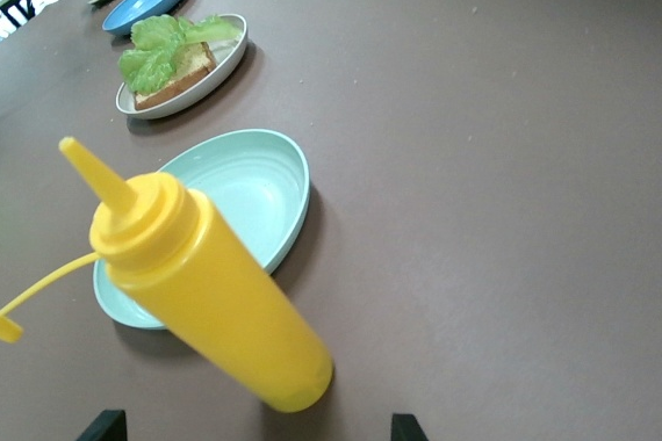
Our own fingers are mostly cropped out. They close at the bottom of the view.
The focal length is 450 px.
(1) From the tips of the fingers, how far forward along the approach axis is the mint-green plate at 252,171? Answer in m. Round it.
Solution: Approx. 0.24 m.
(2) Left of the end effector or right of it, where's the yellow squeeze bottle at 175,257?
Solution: Looks like left.
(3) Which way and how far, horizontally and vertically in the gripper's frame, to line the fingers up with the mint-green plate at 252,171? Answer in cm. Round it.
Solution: It's 2 cm left and 11 cm up in the gripper's frame.
